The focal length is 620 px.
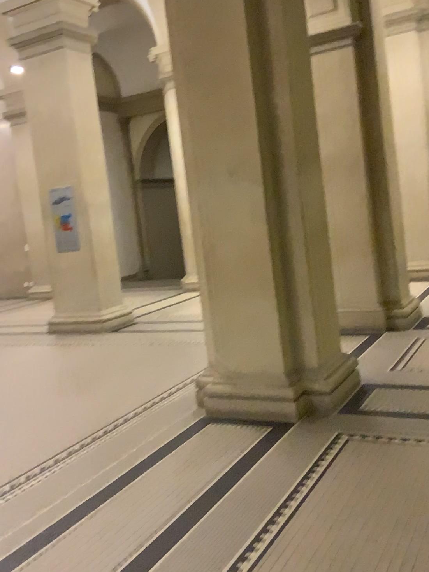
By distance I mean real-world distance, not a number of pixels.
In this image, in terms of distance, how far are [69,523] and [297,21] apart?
11.6ft

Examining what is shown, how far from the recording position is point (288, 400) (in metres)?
4.33

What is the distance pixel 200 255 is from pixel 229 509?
6.39 feet

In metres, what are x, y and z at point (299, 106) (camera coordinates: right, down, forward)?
(0.62, -1.29, 4.41)

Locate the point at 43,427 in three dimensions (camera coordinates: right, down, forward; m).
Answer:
(-1.28, 1.05, 4.72)

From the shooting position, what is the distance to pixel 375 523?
9.30 ft

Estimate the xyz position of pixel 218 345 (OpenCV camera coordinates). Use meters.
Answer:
(0.03, 0.43, 4.59)

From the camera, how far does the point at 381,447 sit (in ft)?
12.0

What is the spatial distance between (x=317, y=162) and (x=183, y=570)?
299cm

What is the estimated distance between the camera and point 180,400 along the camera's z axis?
503cm

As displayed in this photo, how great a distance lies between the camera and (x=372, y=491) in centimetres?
313

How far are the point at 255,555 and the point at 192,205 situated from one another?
8.24ft

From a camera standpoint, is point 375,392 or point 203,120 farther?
point 375,392

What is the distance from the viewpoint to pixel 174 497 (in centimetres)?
333

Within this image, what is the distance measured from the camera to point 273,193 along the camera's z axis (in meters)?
4.27

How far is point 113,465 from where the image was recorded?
3.85 m

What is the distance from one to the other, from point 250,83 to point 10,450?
2.98 m

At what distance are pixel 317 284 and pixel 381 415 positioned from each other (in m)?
0.98

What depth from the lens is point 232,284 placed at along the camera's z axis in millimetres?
4432
